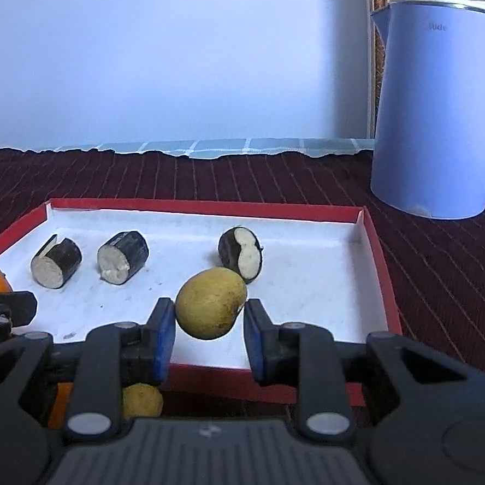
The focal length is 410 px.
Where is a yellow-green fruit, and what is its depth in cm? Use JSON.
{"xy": [209, 303], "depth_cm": 13.5}
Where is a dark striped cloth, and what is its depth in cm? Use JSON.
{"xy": [451, 271], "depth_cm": 29.3}
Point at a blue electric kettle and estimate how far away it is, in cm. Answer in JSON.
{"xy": [439, 146], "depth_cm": 36.2}
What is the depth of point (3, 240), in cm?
33.8
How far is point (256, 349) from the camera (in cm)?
10.0
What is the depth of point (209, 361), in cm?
23.8
